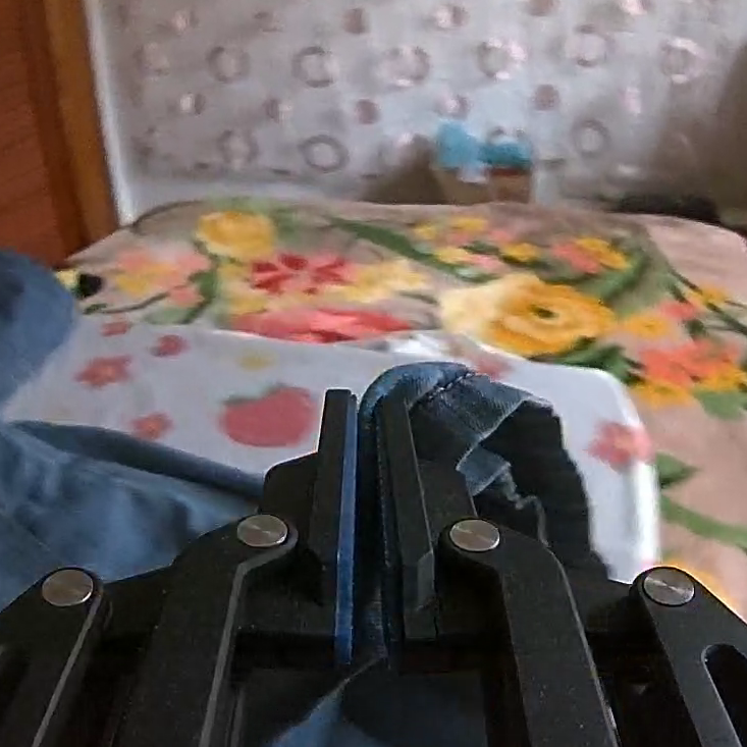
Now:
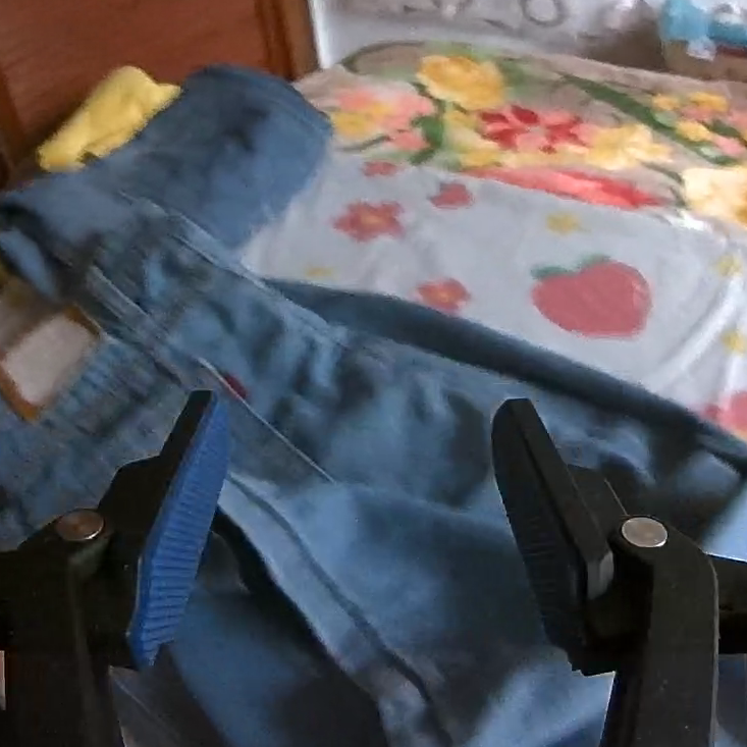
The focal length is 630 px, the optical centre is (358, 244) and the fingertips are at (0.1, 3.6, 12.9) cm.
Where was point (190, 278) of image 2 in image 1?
out of view
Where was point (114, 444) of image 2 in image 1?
out of view
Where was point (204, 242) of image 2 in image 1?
out of view
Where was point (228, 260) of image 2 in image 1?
out of view
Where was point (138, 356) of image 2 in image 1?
out of view
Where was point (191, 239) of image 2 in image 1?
out of view
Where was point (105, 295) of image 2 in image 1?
out of view
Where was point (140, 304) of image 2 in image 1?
out of view
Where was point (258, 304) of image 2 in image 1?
[4, 438]
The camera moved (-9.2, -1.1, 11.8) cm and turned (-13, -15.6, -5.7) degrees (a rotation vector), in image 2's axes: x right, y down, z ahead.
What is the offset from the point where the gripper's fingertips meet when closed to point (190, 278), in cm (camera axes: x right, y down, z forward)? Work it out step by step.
Match in image 1: out of view, so can't triangulate
Depth ≈ 34.5 cm
Right of the camera ≈ -9.5 cm
Down from the camera ≈ 2.0 cm
Offset = (right, down, depth) − fingertips = (-9.5, 2.0, 34.5) − (0.1, 3.6, 12.9) = (-9.6, -1.6, 21.6) cm
Would closing now pinch that exact spot? no
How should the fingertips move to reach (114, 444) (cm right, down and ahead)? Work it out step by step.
Match in image 1: out of view, so can't triangulate
Depth ≈ 28.2 cm
Right of the camera ≈ -12.0 cm
Down from the camera ≈ 9.9 cm
Offset = (right, down, depth) − fingertips = (-12.0, 9.9, 28.2) − (0.1, 3.6, 12.9) = (-12.1, 6.3, 15.3) cm
Would closing now pinch that exact spot? no
